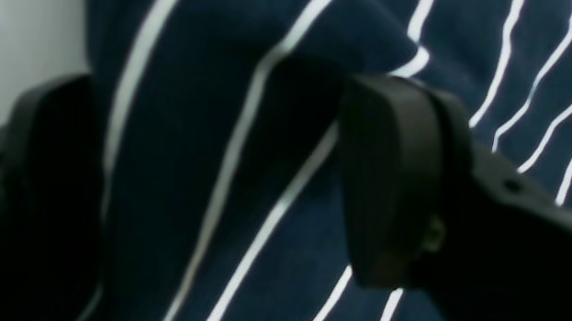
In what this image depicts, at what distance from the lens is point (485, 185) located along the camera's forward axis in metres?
0.079

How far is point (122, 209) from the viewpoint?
97mm

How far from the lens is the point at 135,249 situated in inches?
3.85

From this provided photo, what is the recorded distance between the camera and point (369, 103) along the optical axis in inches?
3.63

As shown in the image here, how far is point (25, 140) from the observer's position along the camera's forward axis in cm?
7.4

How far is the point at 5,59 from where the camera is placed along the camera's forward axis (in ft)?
0.352
